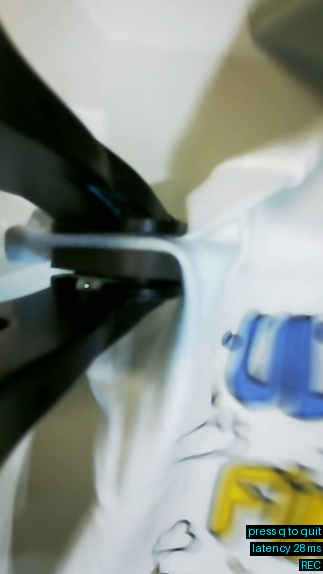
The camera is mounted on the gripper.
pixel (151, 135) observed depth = 246 millimeters.
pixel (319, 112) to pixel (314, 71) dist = 36 millimeters.
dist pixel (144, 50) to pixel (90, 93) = 50 millimeters.
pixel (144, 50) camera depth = 219 millimeters.
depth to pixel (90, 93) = 221 millimeters.
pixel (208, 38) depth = 228 millimeters.
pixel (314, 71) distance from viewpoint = 256 millimeters.
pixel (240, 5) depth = 225 millimeters.
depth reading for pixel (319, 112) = 280 millimeters.
